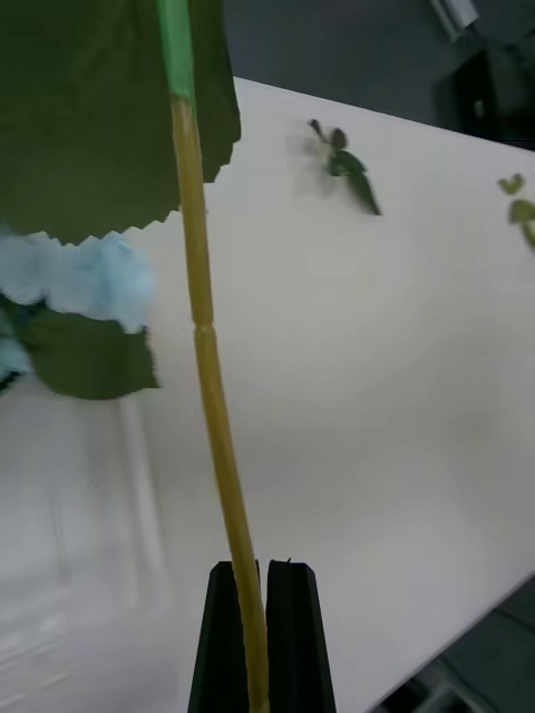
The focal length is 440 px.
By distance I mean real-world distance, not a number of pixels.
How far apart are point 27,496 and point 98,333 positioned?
13.5cm

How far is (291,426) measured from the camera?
0.474 meters

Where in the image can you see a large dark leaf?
(100,113)

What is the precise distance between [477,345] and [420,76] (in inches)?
77.57

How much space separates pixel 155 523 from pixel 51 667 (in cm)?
12.2

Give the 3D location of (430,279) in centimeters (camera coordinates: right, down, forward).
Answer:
(24.5, -11.5, 64.4)

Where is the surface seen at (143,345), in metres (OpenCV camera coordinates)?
(-0.099, -0.009, 0.357)

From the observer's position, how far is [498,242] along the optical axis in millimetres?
765

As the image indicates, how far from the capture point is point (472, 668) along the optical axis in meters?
1.643

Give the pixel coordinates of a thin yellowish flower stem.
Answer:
(213, 390)

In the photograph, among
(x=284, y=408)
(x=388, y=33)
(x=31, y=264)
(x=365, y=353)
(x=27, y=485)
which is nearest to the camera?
(x=31, y=264)

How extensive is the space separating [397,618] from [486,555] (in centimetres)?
19.4

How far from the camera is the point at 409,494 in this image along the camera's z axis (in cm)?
55.4

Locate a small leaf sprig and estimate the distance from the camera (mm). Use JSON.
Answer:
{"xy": [359, 183], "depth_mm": 584}

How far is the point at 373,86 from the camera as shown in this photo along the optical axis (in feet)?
6.149

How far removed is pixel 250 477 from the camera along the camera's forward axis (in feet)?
1.439

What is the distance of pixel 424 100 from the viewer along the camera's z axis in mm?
2057

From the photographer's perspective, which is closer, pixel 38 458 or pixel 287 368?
pixel 38 458

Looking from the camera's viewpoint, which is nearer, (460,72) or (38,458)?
(38,458)

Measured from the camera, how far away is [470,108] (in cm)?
214.2
